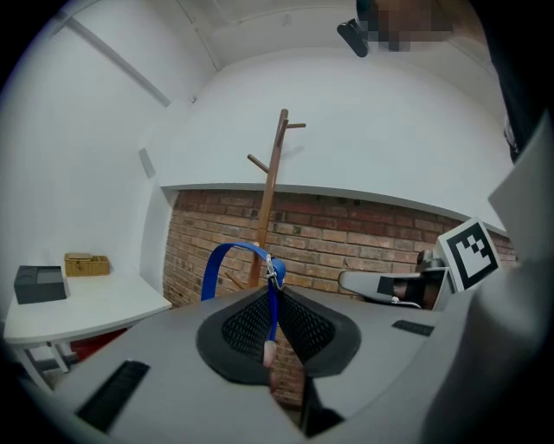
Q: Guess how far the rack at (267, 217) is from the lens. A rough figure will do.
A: 395 millimetres.
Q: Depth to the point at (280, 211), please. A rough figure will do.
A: 657 millimetres.
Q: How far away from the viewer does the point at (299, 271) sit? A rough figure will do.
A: 586 millimetres.
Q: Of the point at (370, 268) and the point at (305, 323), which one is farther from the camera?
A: The point at (370, 268).
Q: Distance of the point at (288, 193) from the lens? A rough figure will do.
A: 659 millimetres.
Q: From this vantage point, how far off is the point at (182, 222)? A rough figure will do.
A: 826 millimetres.
